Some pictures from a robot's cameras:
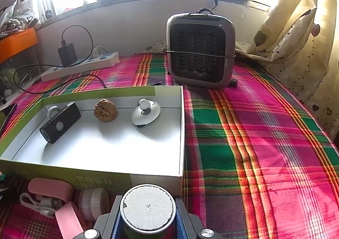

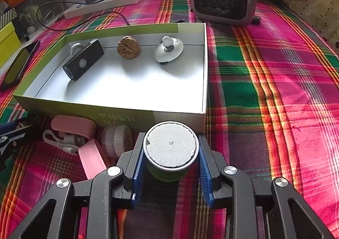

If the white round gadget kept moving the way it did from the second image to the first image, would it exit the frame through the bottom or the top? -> The bottom
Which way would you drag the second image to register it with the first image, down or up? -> Down
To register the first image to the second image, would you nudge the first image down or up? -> Up
